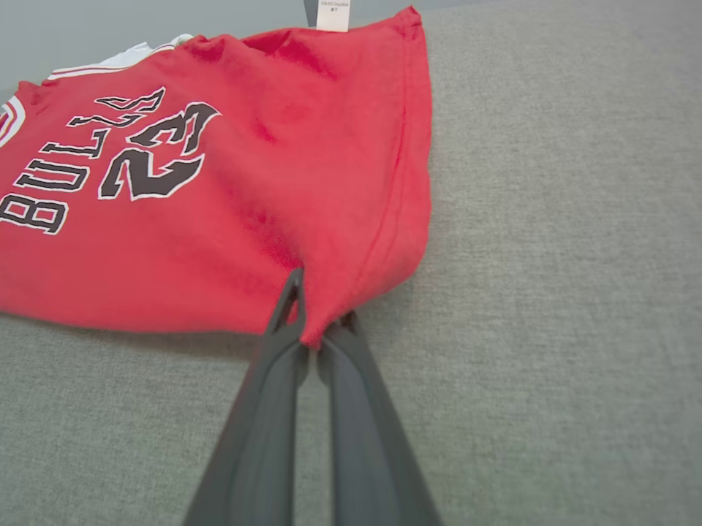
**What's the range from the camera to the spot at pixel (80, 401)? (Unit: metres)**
0.144 metres

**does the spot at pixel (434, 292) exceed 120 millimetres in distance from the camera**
yes

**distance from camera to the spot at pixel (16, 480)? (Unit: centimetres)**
13.1 centimetres

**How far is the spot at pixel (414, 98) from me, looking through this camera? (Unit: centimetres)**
21.4 centimetres

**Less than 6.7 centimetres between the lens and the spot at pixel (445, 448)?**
no

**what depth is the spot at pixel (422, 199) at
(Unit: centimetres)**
15.5 centimetres

